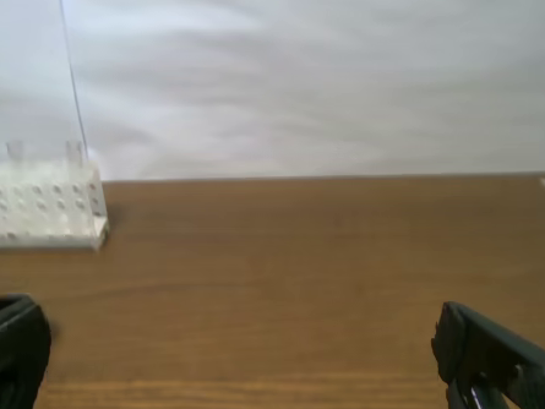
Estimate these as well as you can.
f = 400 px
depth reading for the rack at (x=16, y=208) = 43.5 centimeters
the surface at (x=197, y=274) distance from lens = 42.8 centimeters
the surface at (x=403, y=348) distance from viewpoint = 35.2 centimeters
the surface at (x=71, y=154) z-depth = 48.9 centimeters
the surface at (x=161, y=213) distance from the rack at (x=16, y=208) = 17.5 centimeters
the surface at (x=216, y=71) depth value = 57.2 centimeters
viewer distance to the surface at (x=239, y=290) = 40.9 centimeters
